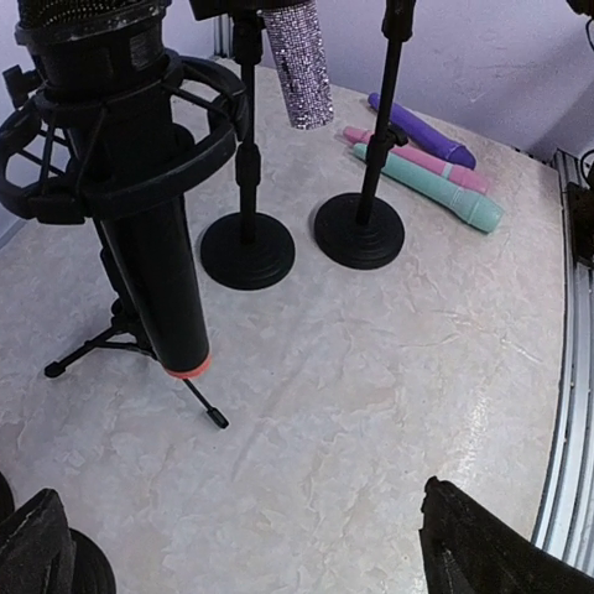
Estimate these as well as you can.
> Which way in the image would the black microphone at (97, 50) need to slide to cover the tripod leg at (215, 415), left or right?
(A) right
(B) left
A
> Seen from the wrist camera, if the arm fetches the black microphone at (97, 50) and brings it back to the gripper's starting point, is the trip back a move to the left?
(A) yes
(B) no
B
> If the black microphone at (97, 50) were moved to exactly where the tripod leg at (215, 415) is, would it look bigger in the photo?
(A) yes
(B) no
B
